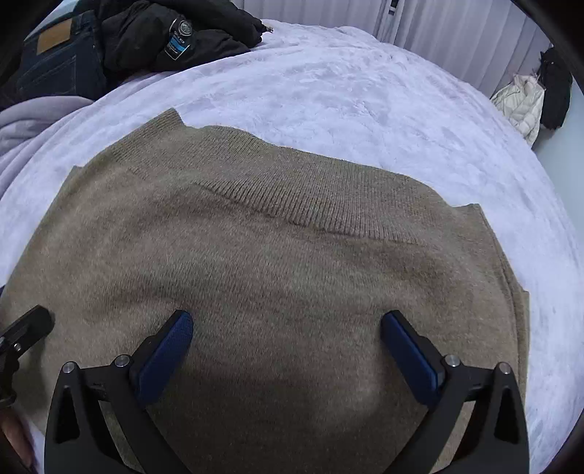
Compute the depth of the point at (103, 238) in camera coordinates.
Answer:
Around 10.6 cm
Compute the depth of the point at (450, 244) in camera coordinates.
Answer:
Around 12.8 cm
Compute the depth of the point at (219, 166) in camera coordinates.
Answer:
Around 14.4 cm
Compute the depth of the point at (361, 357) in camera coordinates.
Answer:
Around 9.3 cm
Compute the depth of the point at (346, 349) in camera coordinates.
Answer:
Around 9.5 cm
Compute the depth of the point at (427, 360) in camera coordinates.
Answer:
Around 6.2 cm
